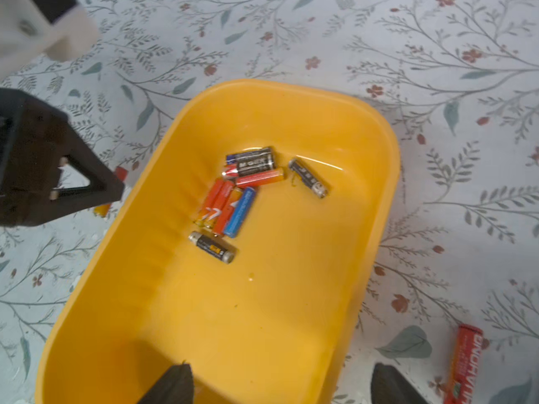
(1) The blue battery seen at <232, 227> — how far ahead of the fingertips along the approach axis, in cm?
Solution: 14.6
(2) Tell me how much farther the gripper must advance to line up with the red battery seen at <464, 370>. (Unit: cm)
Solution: 5.2
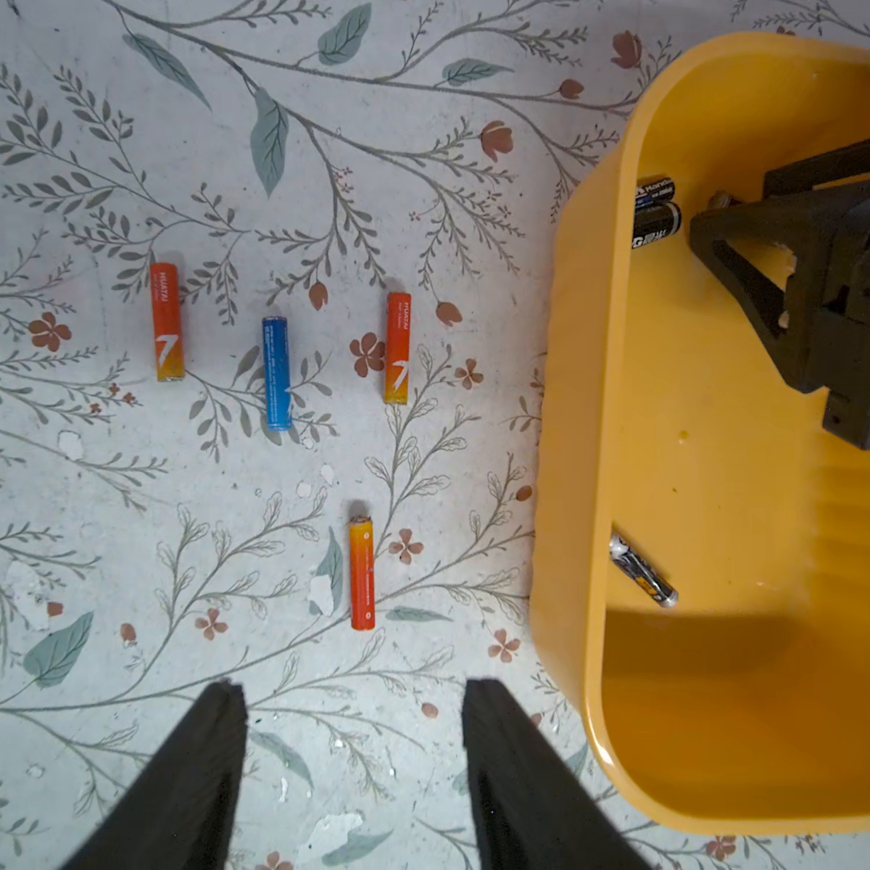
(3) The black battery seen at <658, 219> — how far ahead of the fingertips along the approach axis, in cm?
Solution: 16.5
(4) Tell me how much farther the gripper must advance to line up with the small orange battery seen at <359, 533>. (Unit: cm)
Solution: 10.0
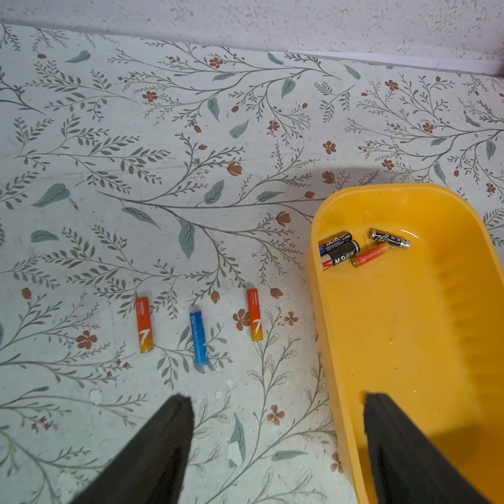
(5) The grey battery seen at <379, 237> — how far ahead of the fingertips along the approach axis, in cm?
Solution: 20.4
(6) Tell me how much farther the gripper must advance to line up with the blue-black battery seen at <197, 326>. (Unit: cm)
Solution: 12.3
